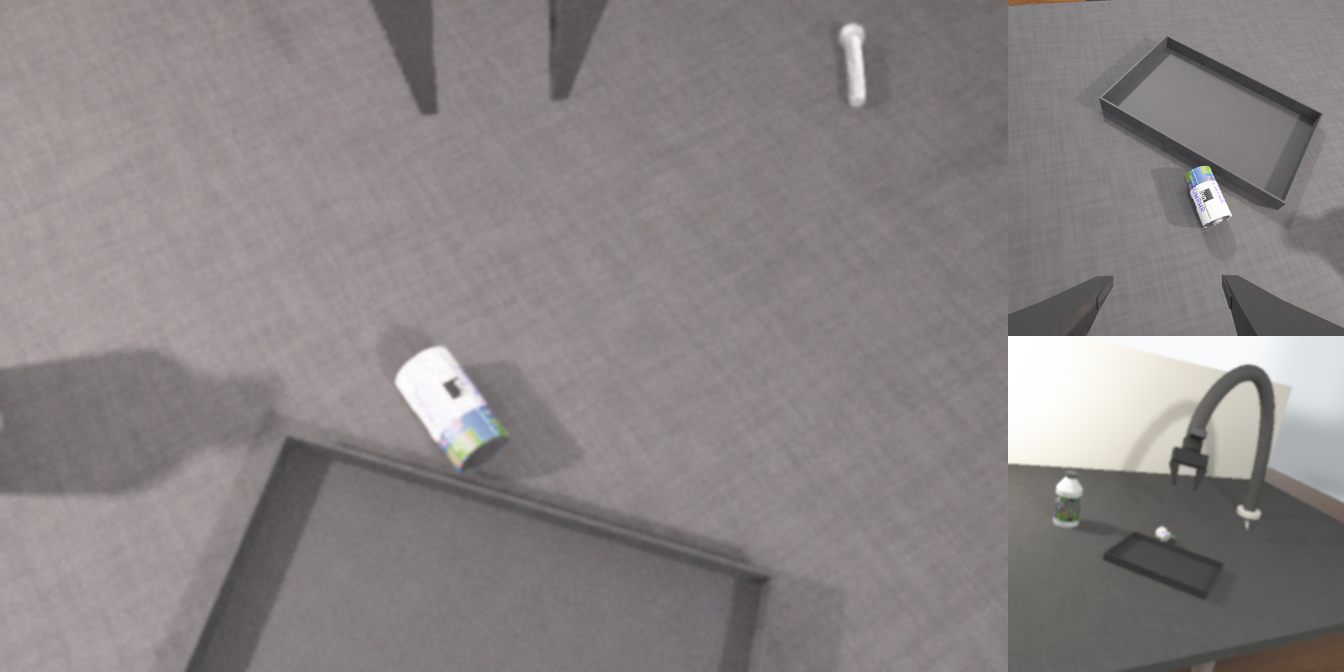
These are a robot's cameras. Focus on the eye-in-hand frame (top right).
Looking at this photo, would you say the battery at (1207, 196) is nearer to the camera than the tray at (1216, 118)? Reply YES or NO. YES.
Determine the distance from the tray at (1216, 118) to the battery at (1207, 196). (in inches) 5.3 inches.
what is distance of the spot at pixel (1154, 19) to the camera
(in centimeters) 45.7 centimeters.
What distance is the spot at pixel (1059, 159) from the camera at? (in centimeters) 31.8 centimeters.
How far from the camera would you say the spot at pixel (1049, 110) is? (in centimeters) 35.0 centimeters.
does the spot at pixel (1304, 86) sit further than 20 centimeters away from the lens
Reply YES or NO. YES.
